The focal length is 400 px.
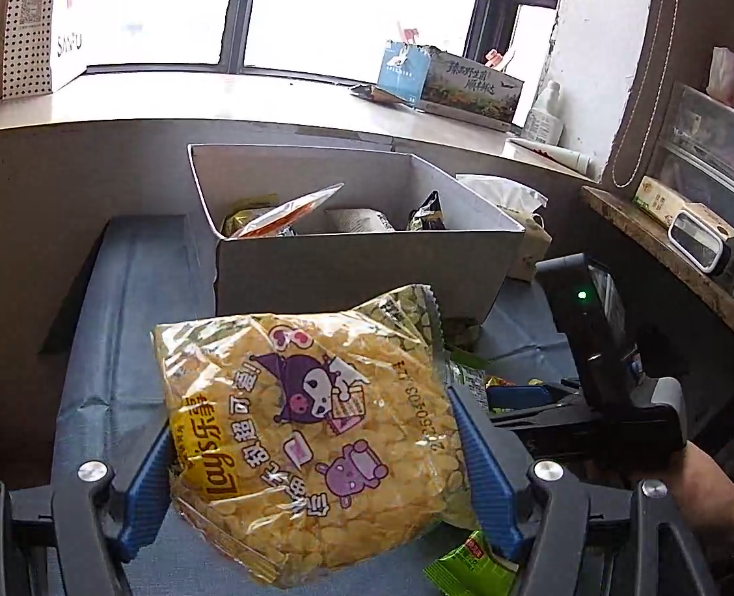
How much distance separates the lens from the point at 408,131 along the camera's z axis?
60.3cm

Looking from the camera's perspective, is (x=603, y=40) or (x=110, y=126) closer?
(x=110, y=126)

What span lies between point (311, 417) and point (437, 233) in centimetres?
23.7

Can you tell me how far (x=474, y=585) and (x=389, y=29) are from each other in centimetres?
120.2

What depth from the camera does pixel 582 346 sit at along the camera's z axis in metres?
0.17

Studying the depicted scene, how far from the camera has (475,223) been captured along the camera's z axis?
42.6cm

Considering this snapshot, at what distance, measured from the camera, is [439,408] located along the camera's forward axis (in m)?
0.11

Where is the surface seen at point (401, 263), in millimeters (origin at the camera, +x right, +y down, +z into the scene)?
(27, -26, 310)

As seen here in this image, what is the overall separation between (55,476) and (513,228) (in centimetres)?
44.1

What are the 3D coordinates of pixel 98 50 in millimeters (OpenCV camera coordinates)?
(-649, -618, 682)

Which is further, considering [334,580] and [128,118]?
[128,118]

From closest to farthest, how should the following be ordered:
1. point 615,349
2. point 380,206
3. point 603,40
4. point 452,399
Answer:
point 452,399 < point 615,349 < point 380,206 < point 603,40

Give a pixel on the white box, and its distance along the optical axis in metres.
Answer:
(362,263), 0.291 metres

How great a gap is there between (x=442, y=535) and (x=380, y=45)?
1146 mm

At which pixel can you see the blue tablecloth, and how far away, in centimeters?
(115, 341), 28.5 centimeters

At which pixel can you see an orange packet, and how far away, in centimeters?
(294, 215), 26.3 centimeters

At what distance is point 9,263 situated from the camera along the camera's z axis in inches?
15.65

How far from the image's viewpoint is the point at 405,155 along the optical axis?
0.50m

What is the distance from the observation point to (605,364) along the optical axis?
0.17 meters

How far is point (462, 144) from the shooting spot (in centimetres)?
62.2
